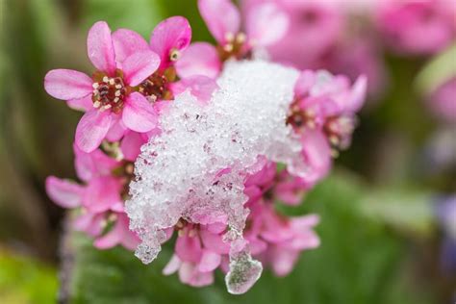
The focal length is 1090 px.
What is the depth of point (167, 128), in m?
0.20
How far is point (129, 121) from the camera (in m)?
0.19
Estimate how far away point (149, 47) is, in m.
0.20
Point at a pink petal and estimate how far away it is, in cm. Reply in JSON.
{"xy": [101, 48], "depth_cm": 19.7}
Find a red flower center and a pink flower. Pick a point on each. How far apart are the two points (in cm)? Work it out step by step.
Red flower center: pixel (158, 86), depth: about 20.2 cm
Pink flower: pixel (107, 88), depth: about 20.0 cm
Offset in the image plane: about 0.9 cm
Depth offset = 20.2 - 20.0 = 0.2 cm
Straight-line distance = sqrt(offset in the image plane^2 + depth offset^2) = sqrt(0.9^2 + 0.2^2) = 0.9 cm
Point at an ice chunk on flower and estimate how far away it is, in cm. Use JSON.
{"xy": [213, 153], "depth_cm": 19.6}
